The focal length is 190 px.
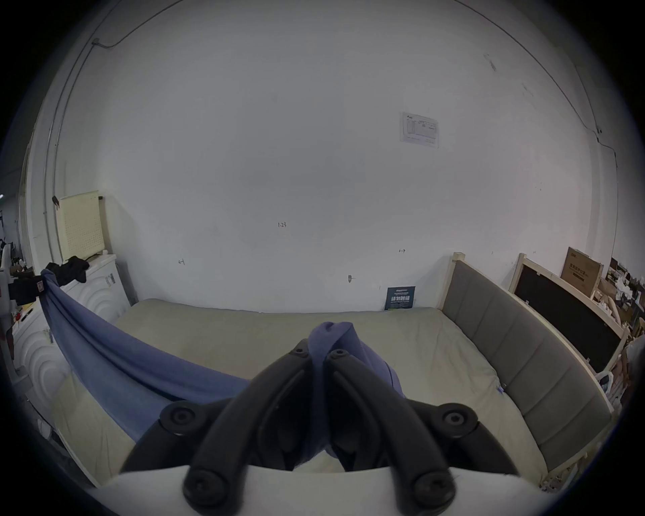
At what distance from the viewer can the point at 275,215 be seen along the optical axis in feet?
2.829

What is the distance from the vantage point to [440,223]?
89.5cm

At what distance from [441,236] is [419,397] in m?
0.806

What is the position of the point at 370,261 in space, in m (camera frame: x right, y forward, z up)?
(0.243, 0.955, -0.017)

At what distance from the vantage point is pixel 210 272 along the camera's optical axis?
94.7cm

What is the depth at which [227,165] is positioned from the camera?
0.768 meters

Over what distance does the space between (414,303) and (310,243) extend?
2.368 ft

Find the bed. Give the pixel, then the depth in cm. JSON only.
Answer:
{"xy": [244, 334], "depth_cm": 79.6}

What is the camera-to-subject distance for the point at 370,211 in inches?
34.21

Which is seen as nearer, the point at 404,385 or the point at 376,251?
the point at 404,385

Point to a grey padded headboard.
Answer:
(506, 345)

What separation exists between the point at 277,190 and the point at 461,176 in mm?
978

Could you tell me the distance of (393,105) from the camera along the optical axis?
68.6cm

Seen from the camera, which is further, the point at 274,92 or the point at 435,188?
the point at 435,188

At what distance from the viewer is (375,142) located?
0.758 metres

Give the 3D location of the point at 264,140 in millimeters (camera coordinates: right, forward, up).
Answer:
(-264, 740, 539)

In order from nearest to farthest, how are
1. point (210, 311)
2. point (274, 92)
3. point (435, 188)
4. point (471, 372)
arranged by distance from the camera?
point (471, 372)
point (274, 92)
point (435, 188)
point (210, 311)

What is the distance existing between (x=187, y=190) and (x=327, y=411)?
3.584 feet

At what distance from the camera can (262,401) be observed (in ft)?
0.175
